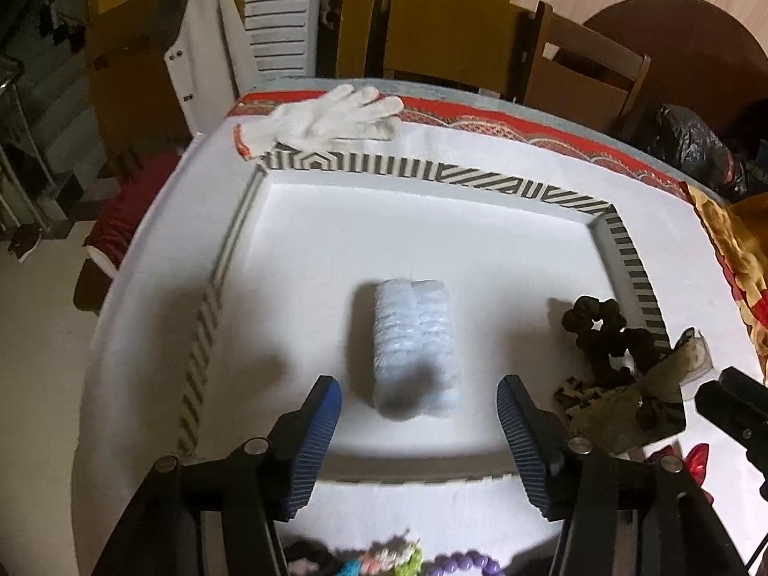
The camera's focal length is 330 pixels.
**Is the striped tray seen at (436, 173) positioned nearer to the camera than the pale blue scrunchie, or farther away from it? Answer with closer or farther.**
farther

**Does the pale blue scrunchie come in narrower than 2.3 centimetres? (yes/no)**
no

**Considering only the image's vertical axis, to reach the striped tray seen at (436, 173), which way does the pale blue scrunchie need to move?**
up

